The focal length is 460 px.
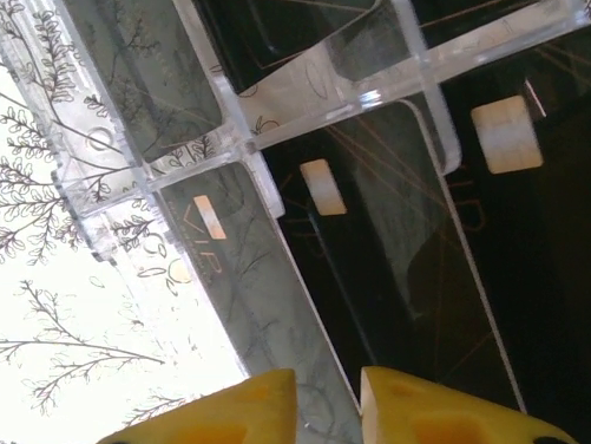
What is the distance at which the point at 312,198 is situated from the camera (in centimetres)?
9.6

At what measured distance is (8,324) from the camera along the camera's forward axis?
0.15 m

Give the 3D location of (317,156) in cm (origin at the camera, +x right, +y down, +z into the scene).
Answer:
(0.4, -1.3, 9.0)

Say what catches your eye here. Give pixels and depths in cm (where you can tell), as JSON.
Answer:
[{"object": "clear slotted tray", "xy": [238, 131]}, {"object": "credit cards", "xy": [579, 286], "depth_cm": 6.4}]

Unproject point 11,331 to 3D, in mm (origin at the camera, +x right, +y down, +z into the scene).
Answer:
(-93, 36, 155)

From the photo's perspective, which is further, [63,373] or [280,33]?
[63,373]

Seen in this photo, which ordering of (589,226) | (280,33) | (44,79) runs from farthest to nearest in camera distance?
(44,79)
(280,33)
(589,226)

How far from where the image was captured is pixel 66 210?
150 mm

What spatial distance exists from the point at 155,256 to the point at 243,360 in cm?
4.6

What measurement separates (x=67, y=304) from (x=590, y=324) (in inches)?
5.87

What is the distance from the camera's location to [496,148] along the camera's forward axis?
0.211ft

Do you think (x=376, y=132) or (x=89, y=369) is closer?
(x=376, y=132)

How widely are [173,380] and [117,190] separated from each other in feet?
0.22

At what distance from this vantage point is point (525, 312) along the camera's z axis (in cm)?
7.2

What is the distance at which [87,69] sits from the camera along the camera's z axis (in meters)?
0.14

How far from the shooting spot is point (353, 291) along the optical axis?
9.8cm

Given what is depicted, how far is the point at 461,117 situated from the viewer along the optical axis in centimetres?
6.6

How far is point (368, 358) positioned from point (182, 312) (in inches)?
3.11
